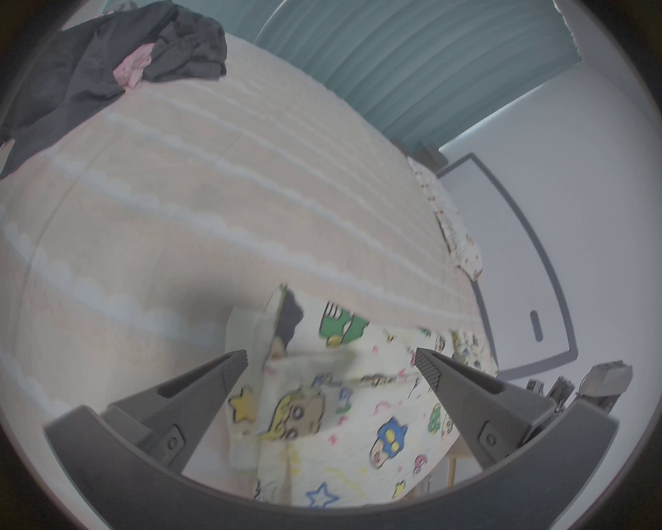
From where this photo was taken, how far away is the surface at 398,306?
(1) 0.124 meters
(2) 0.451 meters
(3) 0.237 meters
3
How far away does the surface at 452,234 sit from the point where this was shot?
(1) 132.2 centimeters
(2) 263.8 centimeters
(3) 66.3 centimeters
3
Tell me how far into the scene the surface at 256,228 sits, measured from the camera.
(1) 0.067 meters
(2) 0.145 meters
2
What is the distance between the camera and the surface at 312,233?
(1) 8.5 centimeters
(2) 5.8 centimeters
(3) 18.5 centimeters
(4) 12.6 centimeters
3
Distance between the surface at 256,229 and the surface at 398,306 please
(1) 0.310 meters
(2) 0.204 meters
2
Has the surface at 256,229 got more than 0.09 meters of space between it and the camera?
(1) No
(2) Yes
2
